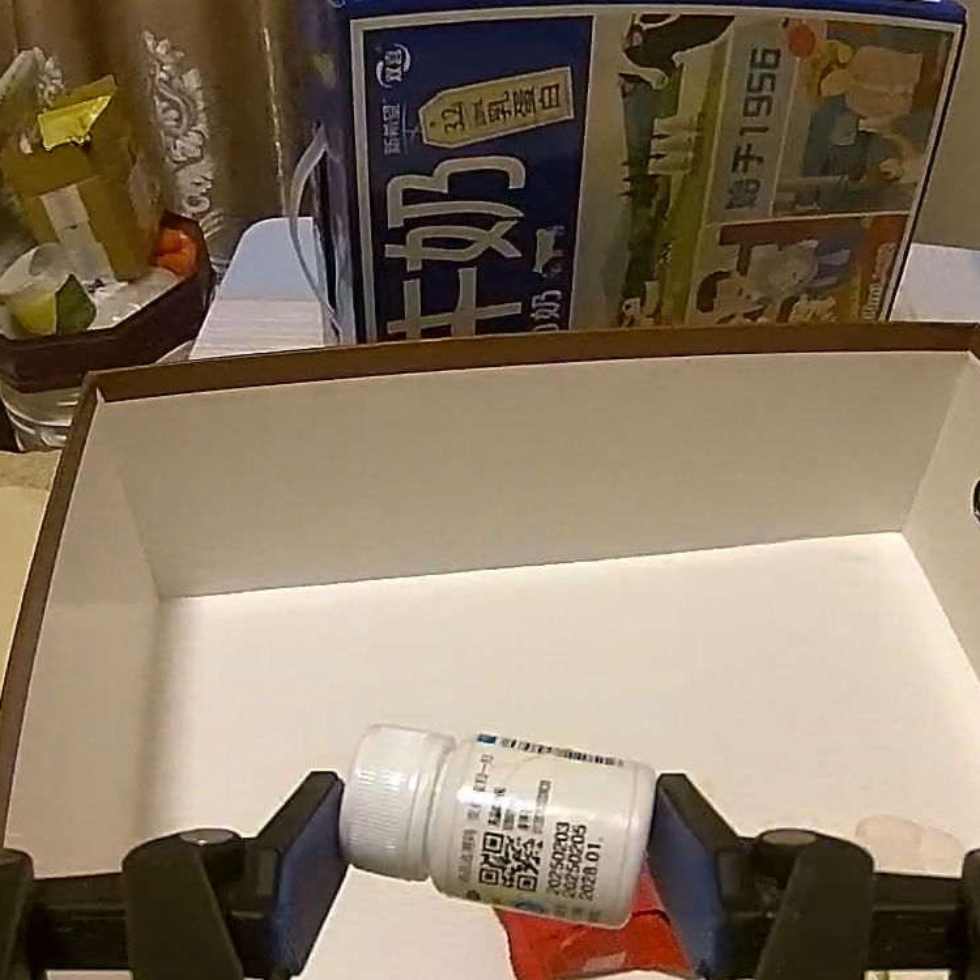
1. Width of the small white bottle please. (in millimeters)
25
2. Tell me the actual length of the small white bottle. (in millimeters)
45
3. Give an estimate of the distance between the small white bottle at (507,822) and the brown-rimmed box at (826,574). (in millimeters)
317
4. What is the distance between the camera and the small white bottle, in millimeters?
138
